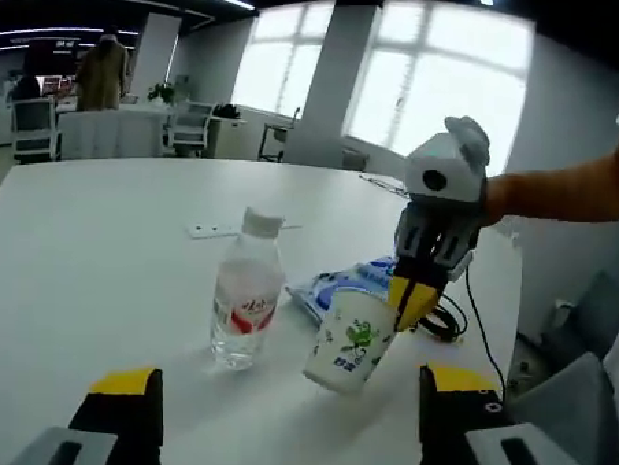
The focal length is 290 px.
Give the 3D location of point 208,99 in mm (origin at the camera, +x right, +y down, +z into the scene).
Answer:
(-1819, -2478, 4703)

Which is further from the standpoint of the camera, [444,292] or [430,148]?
[444,292]

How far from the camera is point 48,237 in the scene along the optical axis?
0.346 metres

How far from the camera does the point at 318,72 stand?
10.166 ft

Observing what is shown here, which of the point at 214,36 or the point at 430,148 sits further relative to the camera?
the point at 214,36

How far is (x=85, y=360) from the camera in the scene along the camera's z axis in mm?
209

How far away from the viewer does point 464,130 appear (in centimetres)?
22.5

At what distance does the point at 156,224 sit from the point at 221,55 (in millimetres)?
5211

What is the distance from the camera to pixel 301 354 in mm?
332

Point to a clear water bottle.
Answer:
(245, 296)

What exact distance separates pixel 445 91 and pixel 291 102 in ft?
6.669

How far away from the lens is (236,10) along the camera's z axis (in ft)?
12.902

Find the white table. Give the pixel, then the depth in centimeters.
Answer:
(78, 262), 33.2 centimeters

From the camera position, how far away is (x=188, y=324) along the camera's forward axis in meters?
0.316

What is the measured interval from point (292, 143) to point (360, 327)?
1.786m

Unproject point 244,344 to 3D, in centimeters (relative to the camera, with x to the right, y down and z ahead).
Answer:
(-6.3, 11.1, 26.5)

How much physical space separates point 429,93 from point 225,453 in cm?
293.6

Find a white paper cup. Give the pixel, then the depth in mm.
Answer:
(347, 340), 219 mm

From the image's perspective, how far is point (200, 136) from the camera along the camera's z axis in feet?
10.288

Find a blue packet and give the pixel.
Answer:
[355,277]
